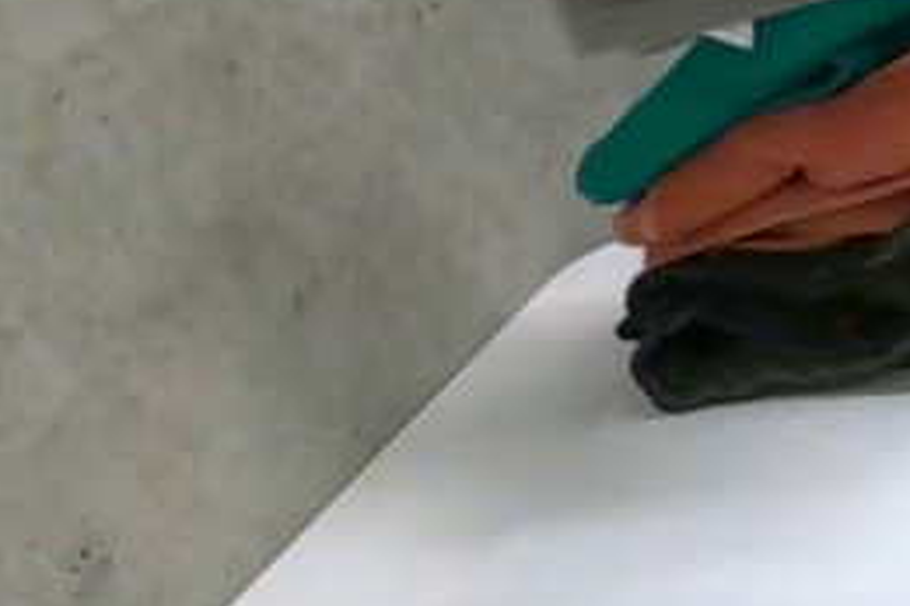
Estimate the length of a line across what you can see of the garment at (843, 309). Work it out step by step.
True size ≈ 5.9 cm
Edge pixels: (833, 247), (855, 378)
Size in the image = √((855 − 833)² + (378 − 247)²) = 133 px
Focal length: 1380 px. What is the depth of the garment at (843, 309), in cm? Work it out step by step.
Depth = focal length × true size ÷ size in the image = 1380 × 5.9 ÷ 133 = 61.2 cm
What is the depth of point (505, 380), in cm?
84.7
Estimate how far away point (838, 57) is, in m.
0.606
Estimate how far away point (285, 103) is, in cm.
86.0
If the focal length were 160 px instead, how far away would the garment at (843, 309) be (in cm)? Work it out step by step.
Depth = focal length × true size ÷ size in the image = 160 × 5.9 ÷ 133 = 7.1 cm
